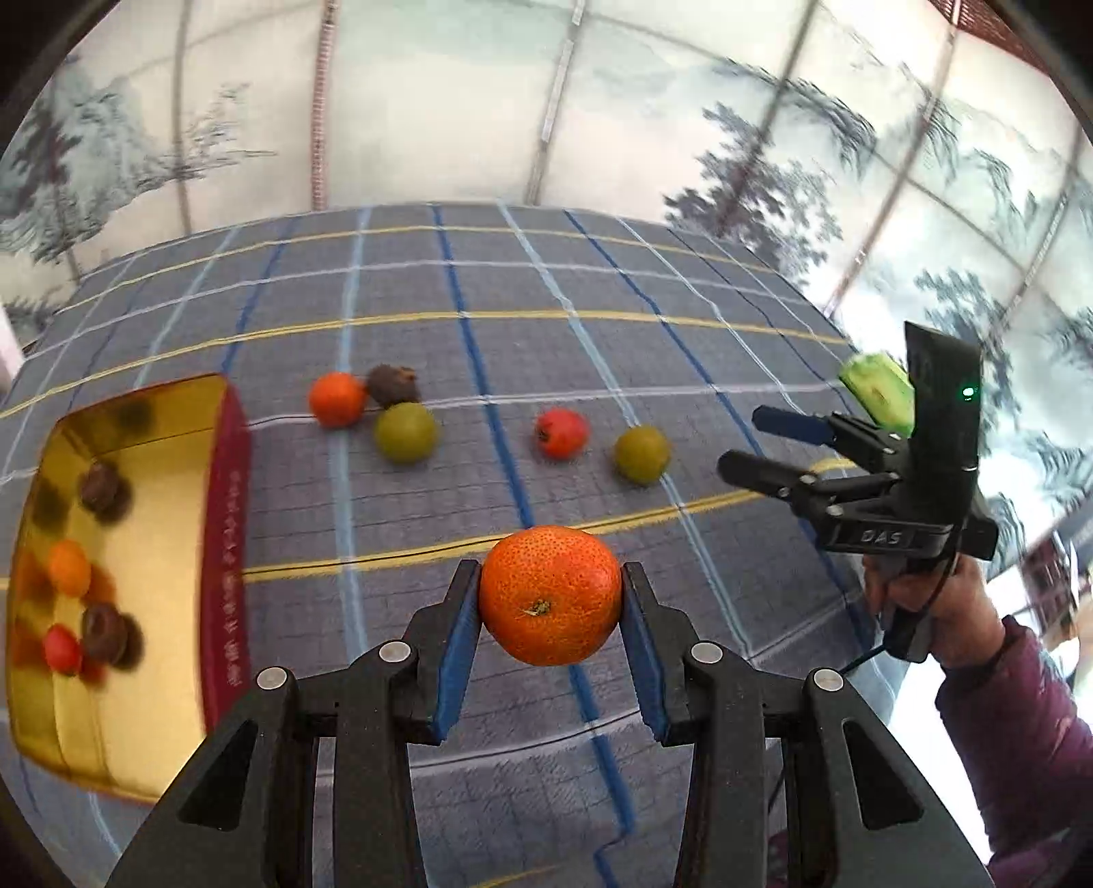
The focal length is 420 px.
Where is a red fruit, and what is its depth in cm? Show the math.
Position in the image: (559, 429)
Opposite edges: (536, 434), (588, 434)
Size in pixels = 588 - 536 = 52 px
Real size ≈ 3.2 cm
Depth = focal length * real size / size in pixels = 420 * 3.2 / 52 = 25.8 cm
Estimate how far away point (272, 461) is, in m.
0.222
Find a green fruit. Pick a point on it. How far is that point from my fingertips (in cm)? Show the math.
Where the fingertips would meet: pixel (547, 572), depth ≈ 13.1 cm
Green fruit: pixel (404, 429), depth ≈ 22.2 cm
Ahead = object depth - fingertip depth = 22.2 - 13.1 = 9.1 cm
Right of the fingertips ≈ -7.9 cm
Down from the fingertips ≈ -5.3 cm
Distance = sqrt(ahead^2 + right^2 + down^2) = sqrt(9.1^2 + (-7.9)^2 + (-5.3)^2) = 13.2 cm
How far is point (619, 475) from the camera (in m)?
0.273
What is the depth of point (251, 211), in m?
0.681
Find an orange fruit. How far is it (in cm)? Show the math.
Position in the image: (552, 584)
Opposite edges: (478, 595), (621, 595)
Size in pixels = 621 - 478 = 143 px
Real size ≈ 3.7 cm
Depth = focal length * real size / size in pixels = 420 * 3.7 / 143 = 10.9 cm
